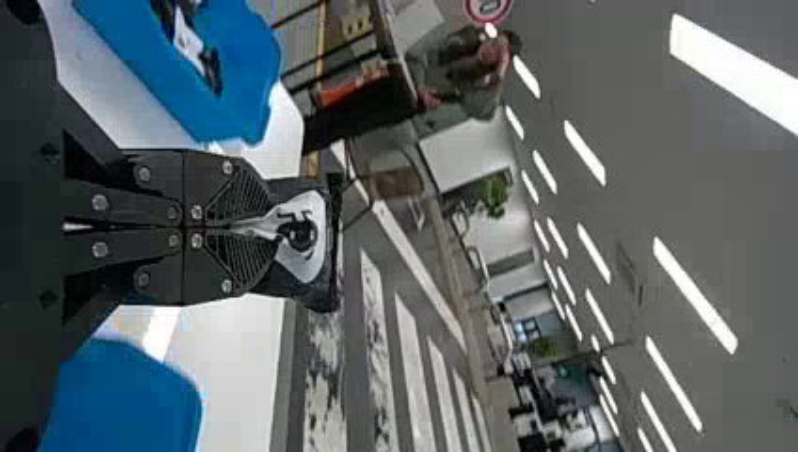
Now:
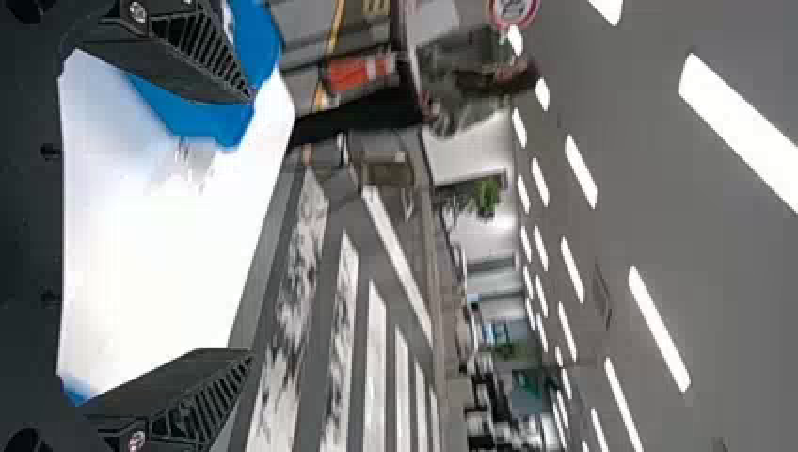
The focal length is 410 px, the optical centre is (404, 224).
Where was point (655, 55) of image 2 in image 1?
[639, 23]
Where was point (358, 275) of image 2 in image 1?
[382, 289]
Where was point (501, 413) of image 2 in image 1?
[547, 410]
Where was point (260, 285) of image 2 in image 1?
[290, 309]
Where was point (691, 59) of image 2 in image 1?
[677, 20]
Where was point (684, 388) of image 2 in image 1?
[732, 349]
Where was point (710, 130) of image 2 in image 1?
[709, 85]
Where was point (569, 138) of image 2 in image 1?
[566, 122]
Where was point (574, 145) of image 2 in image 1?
[573, 129]
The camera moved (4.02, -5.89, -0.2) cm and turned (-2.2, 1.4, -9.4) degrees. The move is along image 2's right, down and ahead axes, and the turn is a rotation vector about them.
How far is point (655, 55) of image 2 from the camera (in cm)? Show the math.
Same point in image 1: (639, 23)
Lens distortion: small
Corrected for the turn = (639, 23) rotated by (2.2, -1.4, 9.4) degrees = (661, 47)
Disparity in y = 47 - 55 = -8 px, too small to triangulate
Estimated depth ≈ 332.1 cm
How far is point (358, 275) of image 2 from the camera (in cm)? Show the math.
Same point in image 1: (382, 289)
Lens distortion: small
Corrected for the turn = (382, 289) rotated by (2.2, -1.4, 9.4) degrees = (363, 268)
Disparity in y = 268 - 275 = -7 px, too small to triangulate
Estimated depth ≈ 370.1 cm
